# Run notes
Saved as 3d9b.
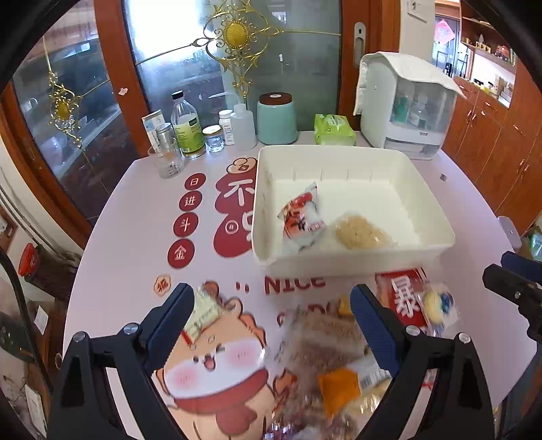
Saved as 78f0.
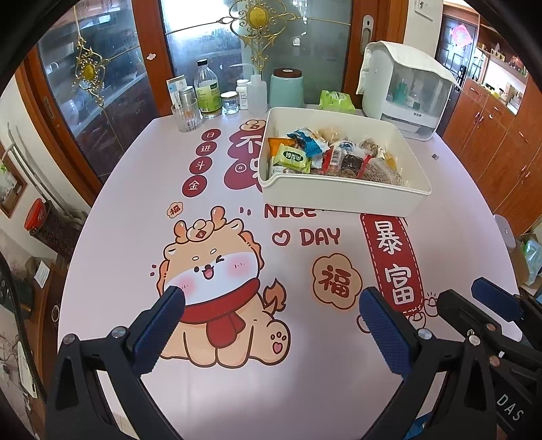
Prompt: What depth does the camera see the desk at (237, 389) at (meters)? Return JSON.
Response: {"value_m": 0.215}

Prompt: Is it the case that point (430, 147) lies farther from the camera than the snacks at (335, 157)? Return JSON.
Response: {"value": true}

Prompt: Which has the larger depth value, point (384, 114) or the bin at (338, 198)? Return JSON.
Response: {"value": "point (384, 114)"}

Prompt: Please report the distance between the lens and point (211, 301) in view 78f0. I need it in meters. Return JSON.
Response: {"value_m": 0.285}

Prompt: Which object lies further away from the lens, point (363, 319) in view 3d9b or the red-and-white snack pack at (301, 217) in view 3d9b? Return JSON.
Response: {"value": "red-and-white snack pack at (301, 217) in view 3d9b"}

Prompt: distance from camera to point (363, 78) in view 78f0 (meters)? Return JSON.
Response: {"value_m": 0.485}

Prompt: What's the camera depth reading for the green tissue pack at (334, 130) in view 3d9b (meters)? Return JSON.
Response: {"value_m": 0.464}

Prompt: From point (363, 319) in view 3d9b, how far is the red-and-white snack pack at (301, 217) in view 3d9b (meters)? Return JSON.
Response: {"value_m": 0.224}

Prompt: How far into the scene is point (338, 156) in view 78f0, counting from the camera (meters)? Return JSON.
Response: {"value_m": 0.378}

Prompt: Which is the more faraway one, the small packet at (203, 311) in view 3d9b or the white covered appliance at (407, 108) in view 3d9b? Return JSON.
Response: {"value": "white covered appliance"}

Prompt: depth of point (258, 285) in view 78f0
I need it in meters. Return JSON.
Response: {"value_m": 0.298}

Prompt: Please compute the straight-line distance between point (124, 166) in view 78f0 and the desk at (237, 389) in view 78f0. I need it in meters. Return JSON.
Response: {"value_m": 0.606}

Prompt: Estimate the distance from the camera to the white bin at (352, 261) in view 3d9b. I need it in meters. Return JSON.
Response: {"value_m": 0.256}

